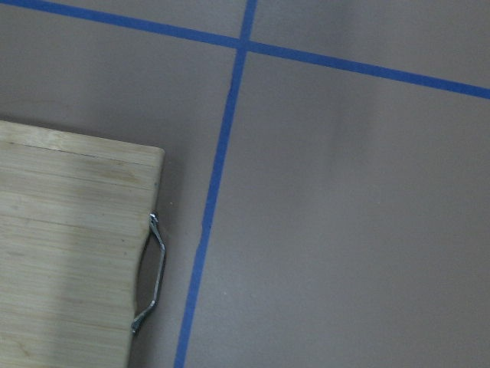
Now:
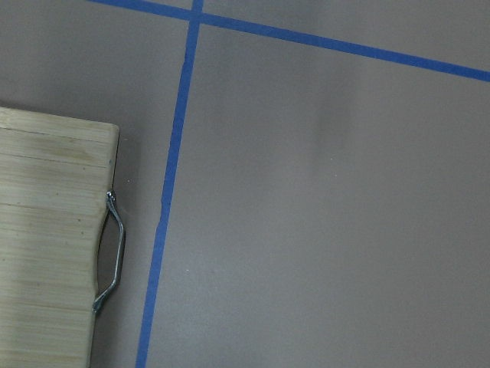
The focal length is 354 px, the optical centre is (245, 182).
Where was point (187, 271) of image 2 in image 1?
[224, 294]
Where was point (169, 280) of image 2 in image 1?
[207, 303]
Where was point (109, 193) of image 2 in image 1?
[152, 215]
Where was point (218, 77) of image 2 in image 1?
[262, 104]
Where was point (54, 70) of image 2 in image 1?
[105, 94]
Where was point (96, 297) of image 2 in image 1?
[135, 316]
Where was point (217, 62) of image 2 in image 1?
[262, 89]
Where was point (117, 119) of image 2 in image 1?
[164, 143]
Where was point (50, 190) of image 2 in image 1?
[97, 210]
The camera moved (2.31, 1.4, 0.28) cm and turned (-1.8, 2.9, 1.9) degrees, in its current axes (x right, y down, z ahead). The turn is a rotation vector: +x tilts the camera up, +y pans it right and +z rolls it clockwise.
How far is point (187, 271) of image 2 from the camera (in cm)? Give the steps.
In image 1: (224, 294)
Lens distortion: small
With the camera's turn undone = (224, 294) rotated by (1.8, -2.9, -1.9) degrees = (210, 283)
Disparity in x = 210 − 187 = 23 px
Pixels from centre = 210 − 245 = -35 px
Depth = (focal length × move right − pixels from centre × move ahead) ÷ disparity = (354 × 2.31 − (-35) × 0.28) ÷ 23 = (817.74 − (-9.8)) ÷ 23 = 827.54 ÷ 23 = 36.0 cm
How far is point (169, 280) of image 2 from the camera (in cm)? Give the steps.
In image 1: (207, 303)
Lens distortion: small
With the camera's turn undone = (207, 303) rotated by (1.8, -2.9, -1.9) degrees = (193, 293)
Disparity in x = 193 − 169 = 24 px
Pixels from centre = 193 − 245 = -52 px
Depth = (focal length × move right − pixels from centre × move ahead) ÷ disparity = (354 × 2.31 − (-52) × 0.28) ÷ 24 = (817.74 − (-14.56)) ÷ 24 = 832.3 ÷ 24 = 34.7 cm
